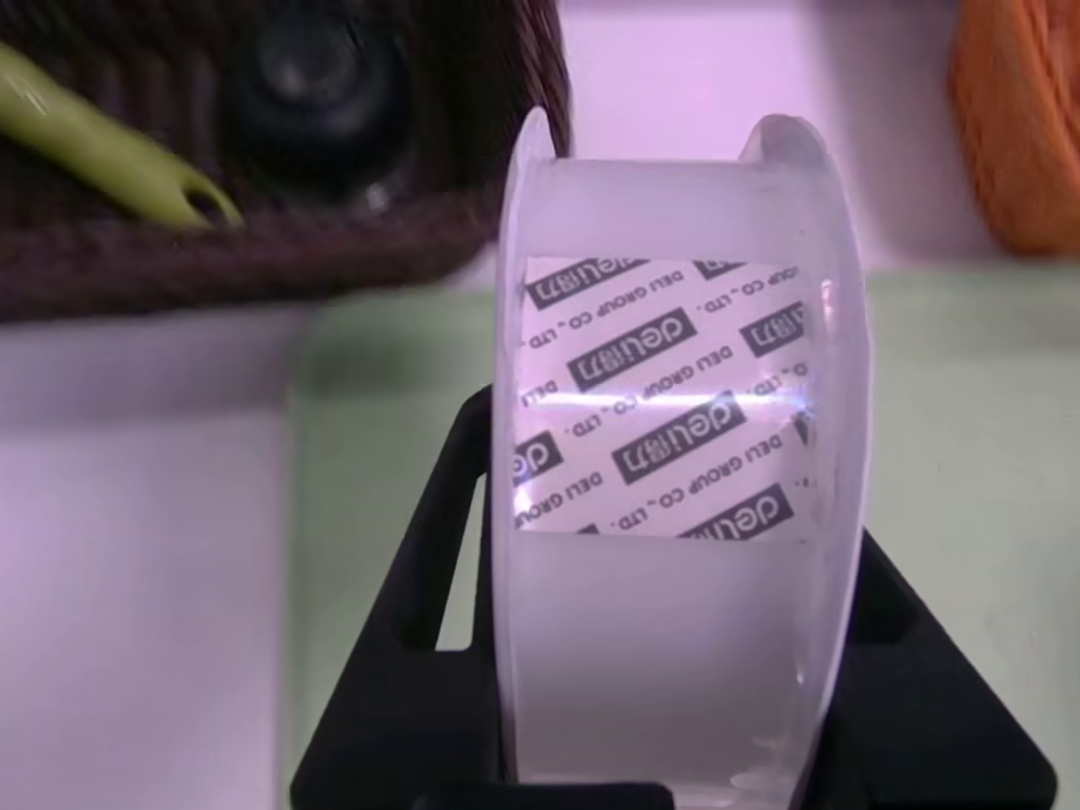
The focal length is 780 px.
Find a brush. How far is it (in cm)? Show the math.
Location: (73, 139)
Endpoints: (19, 143), (57, 82)
Span in pixels = sqrt((57 - 19)^2 + (143 - 82)^2) = 72 px
Real span ≈ 2.8 cm
Distance = focal length * real span / span in pixels = 780 * 2.8 / 72 = 30.3 cm
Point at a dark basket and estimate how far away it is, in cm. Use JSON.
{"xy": [151, 257], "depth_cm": 22.6}
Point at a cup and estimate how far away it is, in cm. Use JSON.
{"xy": [311, 91], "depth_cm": 29.2}
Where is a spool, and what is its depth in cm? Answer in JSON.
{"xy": [666, 660], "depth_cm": 8.0}
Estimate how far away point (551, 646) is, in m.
0.080
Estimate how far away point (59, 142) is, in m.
0.295
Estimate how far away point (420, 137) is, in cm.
34.7
